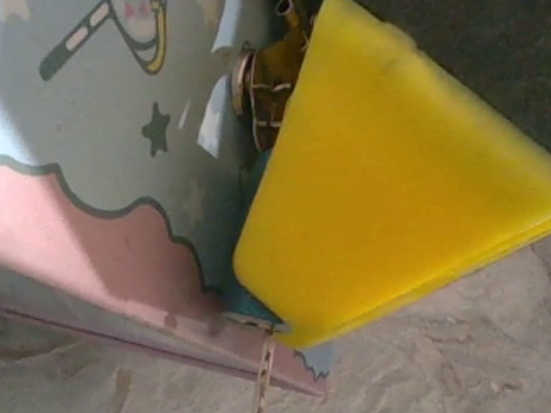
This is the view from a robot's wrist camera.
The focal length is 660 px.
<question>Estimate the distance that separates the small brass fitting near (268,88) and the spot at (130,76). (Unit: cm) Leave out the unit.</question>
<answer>3.0</answer>
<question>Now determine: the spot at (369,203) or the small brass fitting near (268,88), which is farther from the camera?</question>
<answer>small brass fitting near (268,88)</answer>
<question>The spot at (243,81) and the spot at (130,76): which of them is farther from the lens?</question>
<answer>spot at (243,81)</answer>
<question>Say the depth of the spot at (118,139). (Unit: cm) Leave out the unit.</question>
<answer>7.3</answer>
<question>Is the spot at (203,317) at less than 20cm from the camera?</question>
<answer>yes</answer>
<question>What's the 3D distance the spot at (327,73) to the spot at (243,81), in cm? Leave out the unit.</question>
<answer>3.1</answer>
